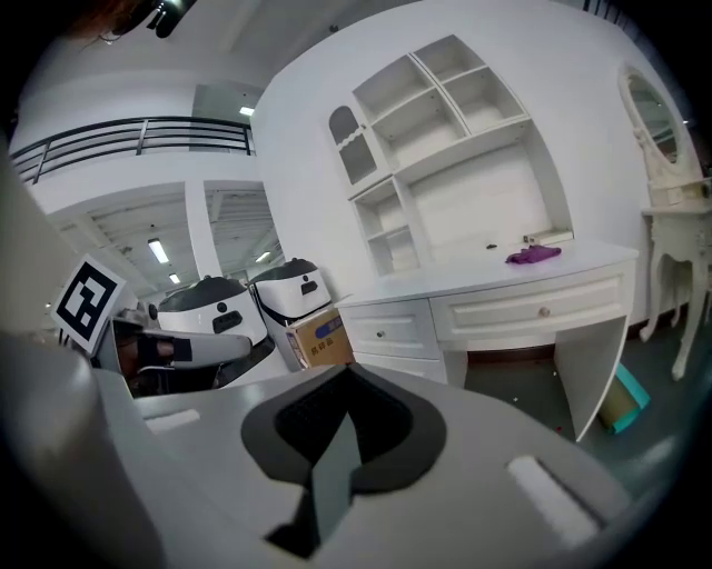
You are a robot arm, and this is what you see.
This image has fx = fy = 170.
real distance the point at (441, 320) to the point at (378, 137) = 935 mm
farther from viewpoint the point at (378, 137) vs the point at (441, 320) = the point at (378, 137)
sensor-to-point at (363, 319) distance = 625 mm
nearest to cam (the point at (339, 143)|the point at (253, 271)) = the point at (339, 143)
